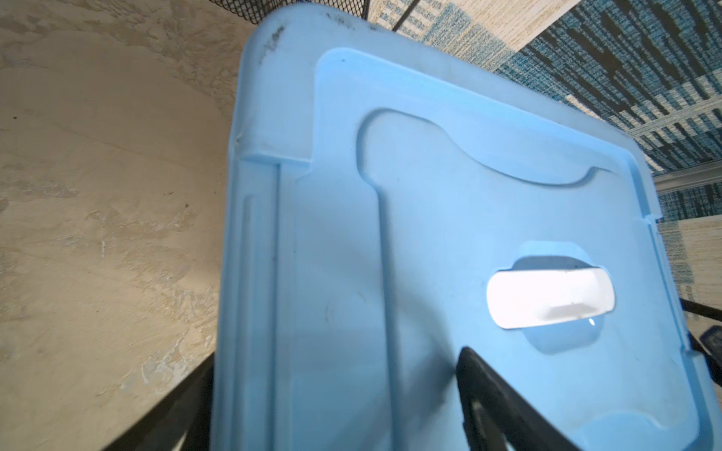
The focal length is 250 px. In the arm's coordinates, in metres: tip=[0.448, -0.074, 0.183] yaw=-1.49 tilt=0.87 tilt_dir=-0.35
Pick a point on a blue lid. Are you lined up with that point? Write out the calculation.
Blue lid: at (417, 177)
Where the gripper would land if lowered straight down: (344, 363)
Error right in the picture ≈ 0.027 m
Error up in the picture ≈ 0.069 m
Picture right, in the arm's axes = (cos(yaw), sin(yaw)) = (cos(-1.49), sin(-1.49)) = (0.081, -0.997)
Picture up, in the arm's axes = (-sin(yaw), cos(yaw)) = (0.997, 0.081)
Move = error right × picture right + error up × picture up = 0.027 × (0.081, -0.997) + 0.069 × (0.997, 0.081) = (0.071, -0.021) m
New position = tip + move = (0.448, -0.074) + (0.071, -0.021) = (0.519, -0.095) m
Length of the move = √(0.071² + (-0.021)²) = 0.074 m
Lined up (within 0.02 m)? 0.074 ≥ 0.02, so no
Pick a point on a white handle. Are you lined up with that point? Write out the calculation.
White handle: at (540, 296)
Where the gripper would land if lowered straight down: (344, 363)
Error right in the picture ≈ 0.097 m
Error up in the picture ≈ 0.022 m
Picture right, in the arm's axes = (cos(yaw), sin(yaw)) = (cos(-1.49), sin(-1.49)) = (0.081, -0.997)
Picture up, in the arm's axes = (-sin(yaw), cos(yaw)) = (0.997, 0.081)
Move = error right × picture right + error up × picture up = 0.097 × (0.081, -0.997) + 0.022 × (0.997, 0.081) = (0.030, -0.095) m
New position = tip + move = (0.448, -0.074) + (0.030, -0.095) = (0.478, -0.169) m
Length of the move = √(0.030² + (-0.095)²) = 0.100 m
Lined up (within 0.02 m)? 0.100 ≥ 0.02, so no
